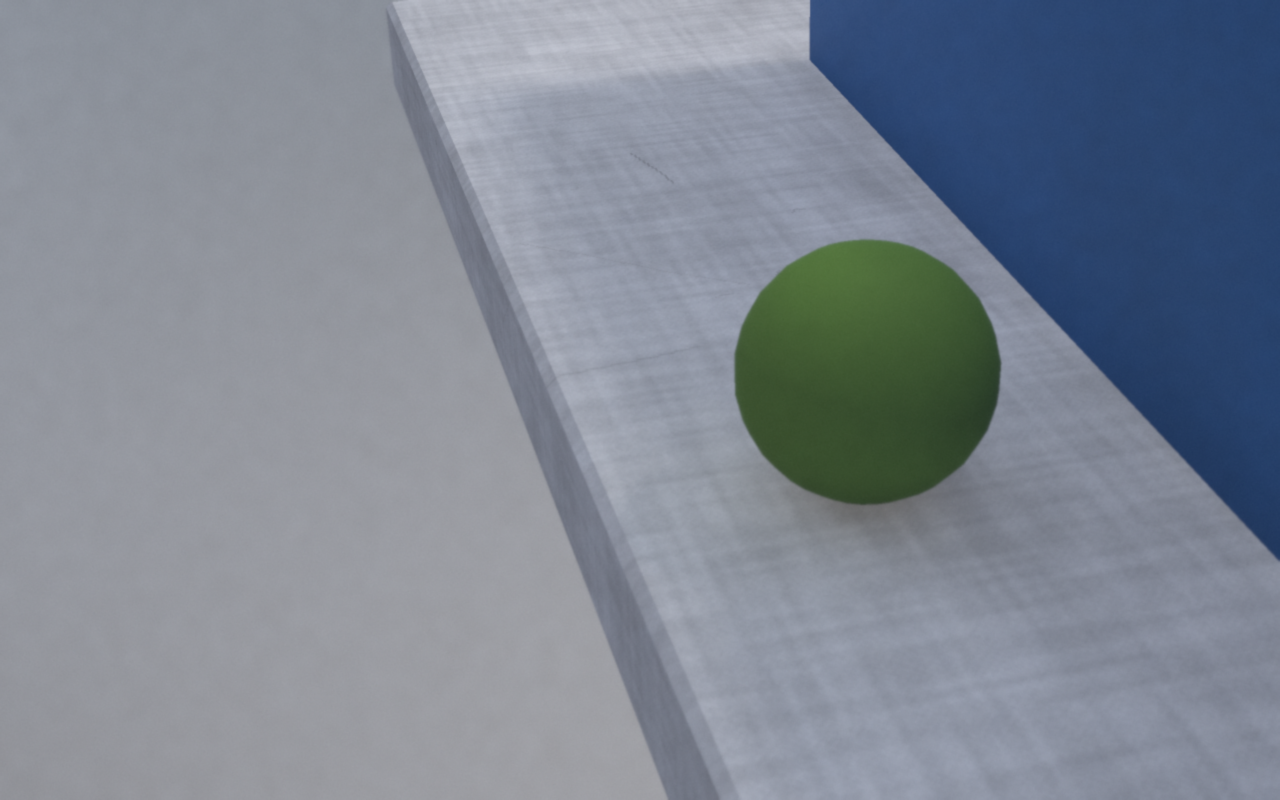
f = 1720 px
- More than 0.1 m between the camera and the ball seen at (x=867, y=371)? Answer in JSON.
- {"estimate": true}
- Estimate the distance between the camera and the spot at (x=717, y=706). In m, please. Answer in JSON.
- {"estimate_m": 0.241}
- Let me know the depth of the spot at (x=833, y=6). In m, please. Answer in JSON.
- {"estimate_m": 0.457}
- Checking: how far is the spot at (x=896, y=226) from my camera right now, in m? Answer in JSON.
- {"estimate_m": 0.383}
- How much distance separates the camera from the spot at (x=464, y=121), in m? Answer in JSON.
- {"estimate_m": 0.453}
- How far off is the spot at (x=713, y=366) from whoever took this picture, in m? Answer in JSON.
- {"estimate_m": 0.329}
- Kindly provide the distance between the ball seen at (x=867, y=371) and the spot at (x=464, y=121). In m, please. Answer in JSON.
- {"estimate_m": 0.221}
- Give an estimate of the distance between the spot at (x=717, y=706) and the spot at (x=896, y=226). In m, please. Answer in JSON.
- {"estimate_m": 0.170}
